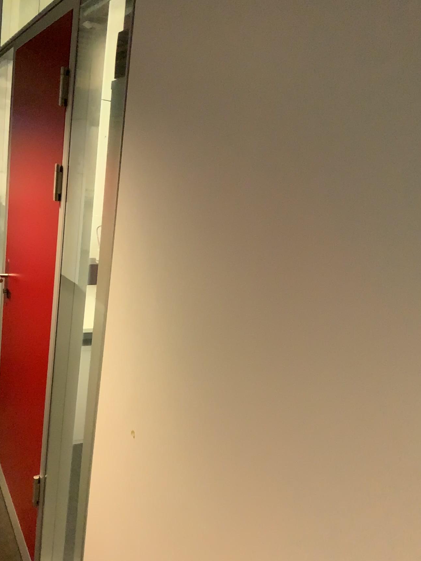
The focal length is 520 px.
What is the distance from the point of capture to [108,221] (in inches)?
65.2

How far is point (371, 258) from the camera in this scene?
1.95 ft

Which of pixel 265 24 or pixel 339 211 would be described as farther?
pixel 265 24

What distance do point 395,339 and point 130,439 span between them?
81 centimetres

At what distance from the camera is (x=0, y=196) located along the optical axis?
10.2 feet

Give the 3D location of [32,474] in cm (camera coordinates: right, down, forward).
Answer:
(-73, 79, 215)

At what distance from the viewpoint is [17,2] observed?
2.79 metres

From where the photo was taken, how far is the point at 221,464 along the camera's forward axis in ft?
2.83

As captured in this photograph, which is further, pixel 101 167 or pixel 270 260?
pixel 101 167

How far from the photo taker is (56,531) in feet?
6.37

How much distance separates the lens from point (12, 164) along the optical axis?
226 centimetres

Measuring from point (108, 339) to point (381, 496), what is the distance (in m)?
0.89

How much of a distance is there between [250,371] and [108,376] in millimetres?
647

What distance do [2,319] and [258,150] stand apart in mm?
2515

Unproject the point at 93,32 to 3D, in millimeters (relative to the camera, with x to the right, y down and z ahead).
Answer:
(-366, -777, 1631)

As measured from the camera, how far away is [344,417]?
62 cm

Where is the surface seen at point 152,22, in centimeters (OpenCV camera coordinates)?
(-13, -57, 114)

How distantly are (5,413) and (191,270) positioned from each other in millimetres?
1791

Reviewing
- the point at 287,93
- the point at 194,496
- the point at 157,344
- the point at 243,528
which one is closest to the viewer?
the point at 287,93

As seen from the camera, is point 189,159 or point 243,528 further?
point 189,159

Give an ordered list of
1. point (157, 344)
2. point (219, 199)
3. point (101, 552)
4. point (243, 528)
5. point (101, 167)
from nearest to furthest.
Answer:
point (243, 528) < point (219, 199) < point (157, 344) < point (101, 552) < point (101, 167)

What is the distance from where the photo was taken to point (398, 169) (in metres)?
0.56

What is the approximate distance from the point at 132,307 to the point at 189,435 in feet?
1.15
